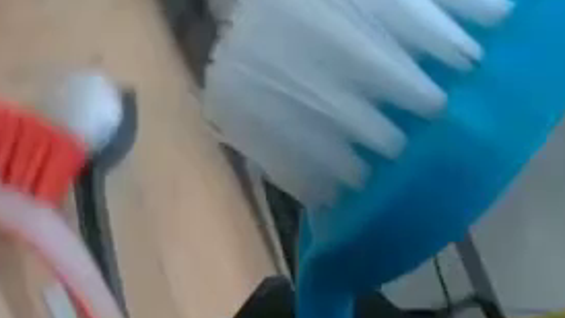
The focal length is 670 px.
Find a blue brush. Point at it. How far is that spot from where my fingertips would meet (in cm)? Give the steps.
Where the fingertips would meet: pixel (300, 299), depth ≈ 10.9 cm
Blue brush: pixel (419, 38), depth ≈ 7.3 cm
Forward = object depth - fingertip depth = 7.3 - 10.9 = -3.6 cm
Right of the fingertips ≈ 1.0 cm
Down from the fingertips ≈ -3.5 cm
Straight-line distance = √(forward² + right² + down²) = √((-3.6)² + 1.0² + (-3.5)²) = 5.1 cm
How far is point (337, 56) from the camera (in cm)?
7.5
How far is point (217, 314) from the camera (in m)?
0.345
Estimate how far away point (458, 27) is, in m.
0.074
